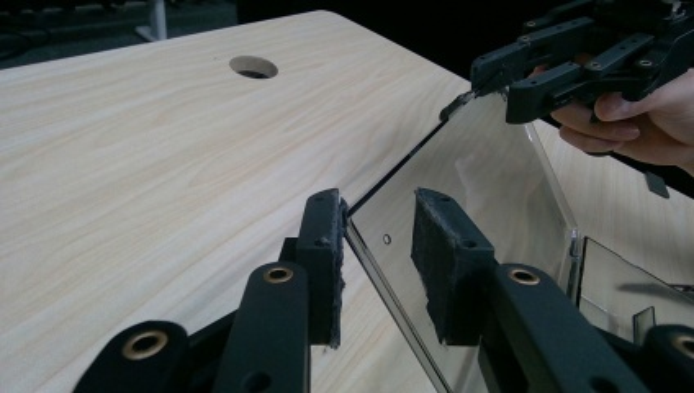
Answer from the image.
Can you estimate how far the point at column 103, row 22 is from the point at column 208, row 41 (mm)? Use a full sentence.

From the point at column 208, row 41 to the point at column 103, row 22 it is 1587 millimeters.

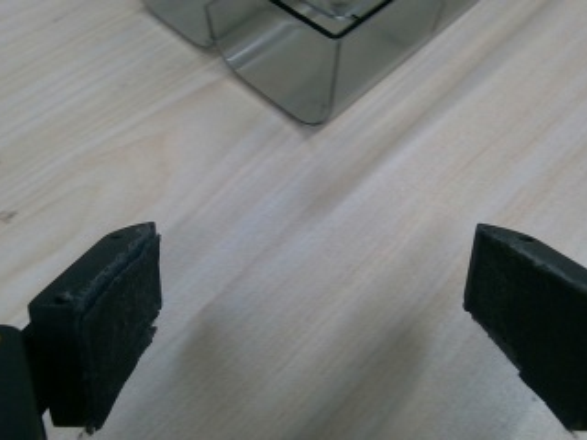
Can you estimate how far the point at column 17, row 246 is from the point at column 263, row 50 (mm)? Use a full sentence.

From the point at column 263, row 50 to the point at column 17, row 246 it is 106 millimeters.

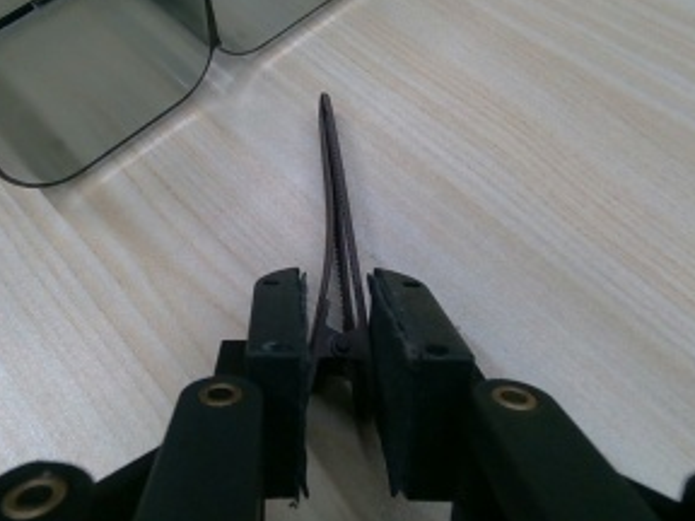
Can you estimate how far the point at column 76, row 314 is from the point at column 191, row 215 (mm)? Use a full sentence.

From the point at column 191, row 215 to the point at column 76, row 314 it is 35 millimeters.

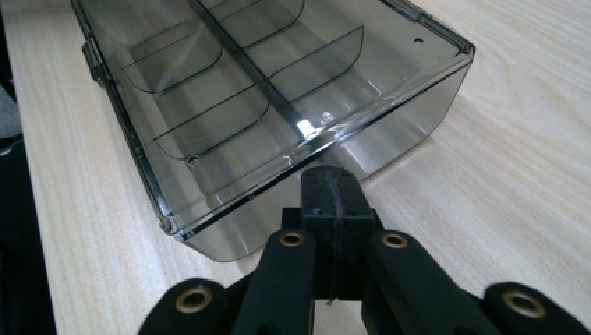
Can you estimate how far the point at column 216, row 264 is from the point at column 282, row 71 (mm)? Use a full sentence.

From the point at column 282, row 71 to the point at column 216, row 264 it is 115 millimeters.

